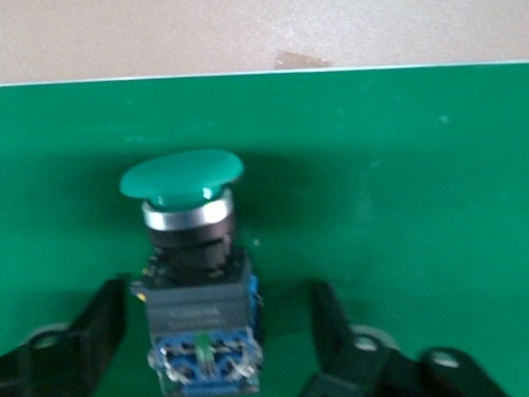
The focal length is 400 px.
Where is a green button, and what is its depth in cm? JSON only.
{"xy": [181, 181], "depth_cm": 12.6}
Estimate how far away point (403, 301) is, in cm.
14.4
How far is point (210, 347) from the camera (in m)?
0.124
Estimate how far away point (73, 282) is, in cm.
15.3
